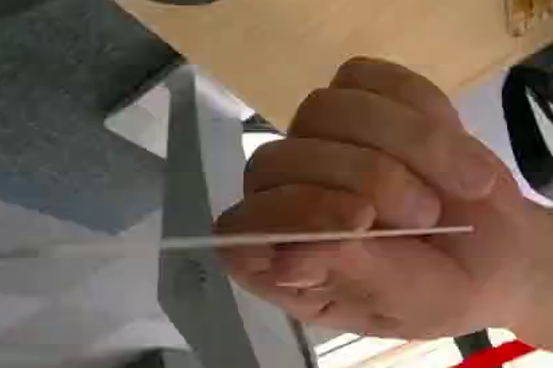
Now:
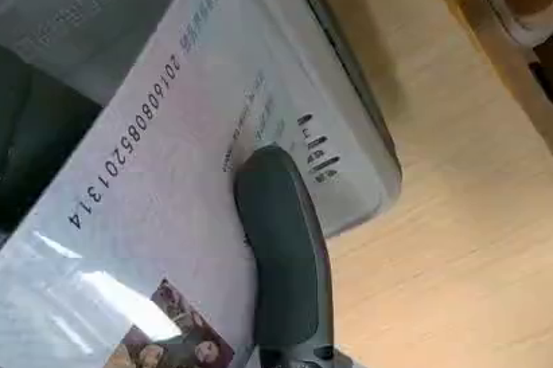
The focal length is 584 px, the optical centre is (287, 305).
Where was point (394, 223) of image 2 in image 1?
out of view
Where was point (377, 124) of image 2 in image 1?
out of view
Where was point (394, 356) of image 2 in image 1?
out of view
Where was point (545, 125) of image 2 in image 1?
out of view
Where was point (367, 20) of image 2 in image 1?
out of view
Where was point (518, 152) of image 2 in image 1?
out of view
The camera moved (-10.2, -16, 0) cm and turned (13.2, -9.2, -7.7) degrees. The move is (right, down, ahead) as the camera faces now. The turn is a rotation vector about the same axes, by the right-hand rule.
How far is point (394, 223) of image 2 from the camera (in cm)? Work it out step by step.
Match in image 1: out of view, so can't triangulate
Depth ≈ 22.2 cm
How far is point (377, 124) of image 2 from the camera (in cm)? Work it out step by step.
Match in image 1: out of view, so can't triangulate
Depth ≈ 15.6 cm
